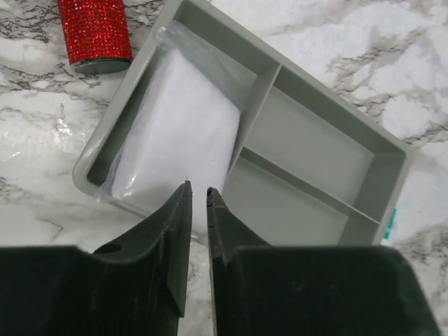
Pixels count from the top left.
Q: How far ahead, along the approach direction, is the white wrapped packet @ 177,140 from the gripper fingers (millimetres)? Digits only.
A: 43
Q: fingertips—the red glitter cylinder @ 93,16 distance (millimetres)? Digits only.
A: 122
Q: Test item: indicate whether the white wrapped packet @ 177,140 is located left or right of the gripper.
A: left
